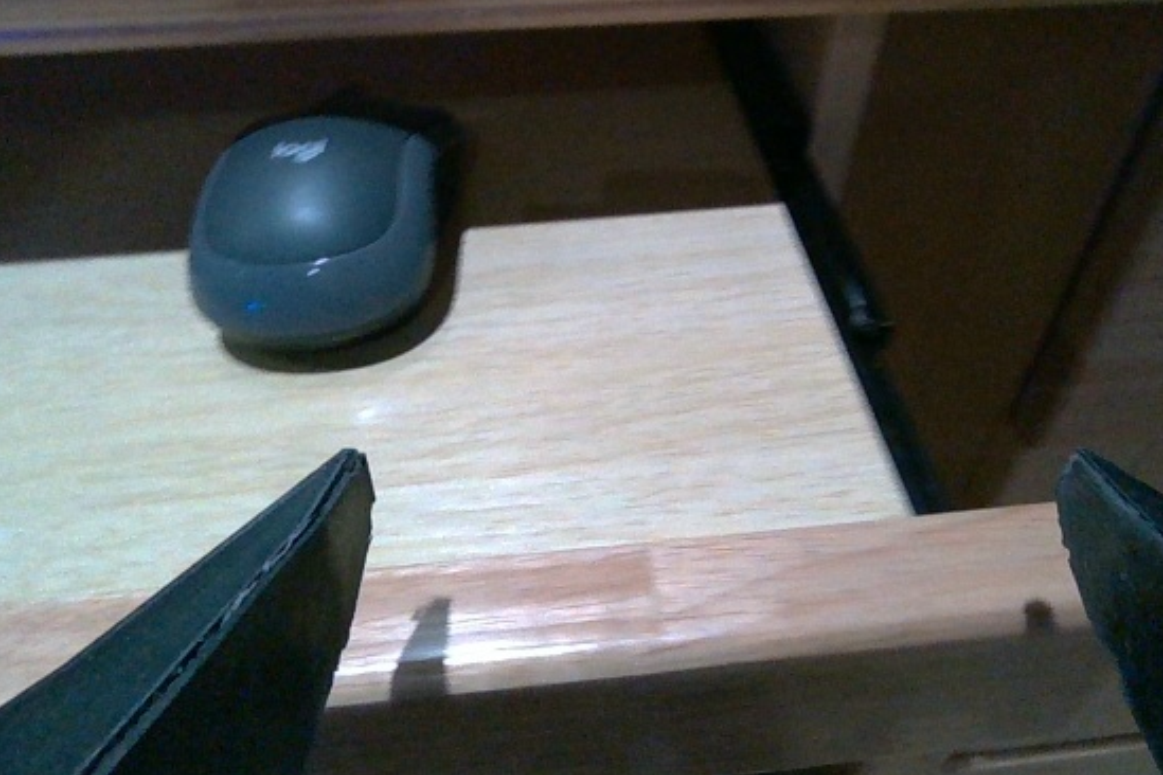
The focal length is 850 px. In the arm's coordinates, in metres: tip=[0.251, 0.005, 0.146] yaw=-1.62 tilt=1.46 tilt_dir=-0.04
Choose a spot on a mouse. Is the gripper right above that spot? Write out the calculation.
Mouse: pixel (318, 259)
Going straight down, the gripper lands at: (695, 660)
Error right in the picture ≈ -0.076 m
Error up in the picture ≈ 0.078 m
Picture right, in the arm's axes = (cos(yaw), sin(yaw)) = (cos(-1.62), sin(-1.62)) = (-0.049, -0.999)
Picture up, in the arm's axes = (-sin(yaw), cos(yaw)) = (0.999, -0.049)
Move = error right × picture right + error up × picture up = -0.076 × (-0.049, -0.999) + 0.078 × (0.999, -0.049) = (0.082, 0.072) m
Target = tip + move = (0.251, 0.005) + (0.082, 0.072) = (0.333, 0.077) m
Distance to move = √(0.082² + 0.072²) = 0.109 m
Lined up (within 0.02 m)? 0.109 ≥ 0.02, so no
